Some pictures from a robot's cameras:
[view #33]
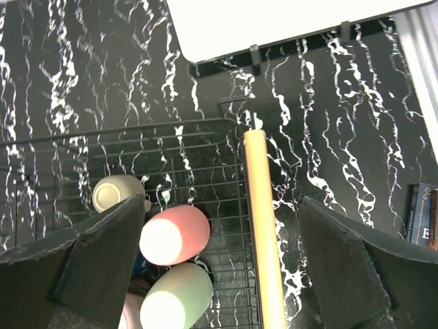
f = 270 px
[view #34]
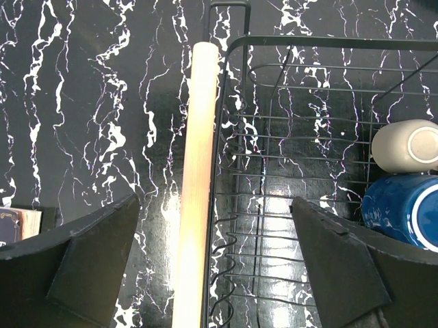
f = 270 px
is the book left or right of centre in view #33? right
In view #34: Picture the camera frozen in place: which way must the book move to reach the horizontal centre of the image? right
